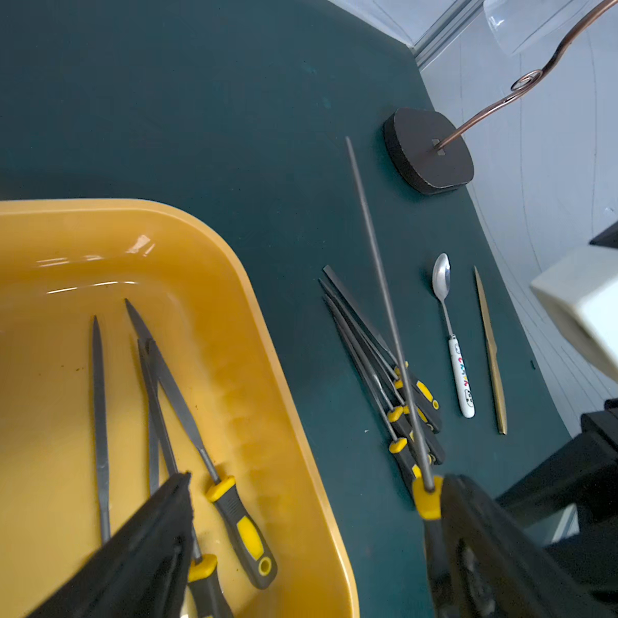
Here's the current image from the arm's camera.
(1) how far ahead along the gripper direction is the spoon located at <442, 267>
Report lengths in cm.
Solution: 32.7cm.
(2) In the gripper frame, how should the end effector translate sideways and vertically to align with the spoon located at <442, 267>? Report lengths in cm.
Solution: Right: 14.4cm, down: 6.7cm.
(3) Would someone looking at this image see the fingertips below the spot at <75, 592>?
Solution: No.
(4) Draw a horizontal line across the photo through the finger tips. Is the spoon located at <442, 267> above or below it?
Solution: Above.
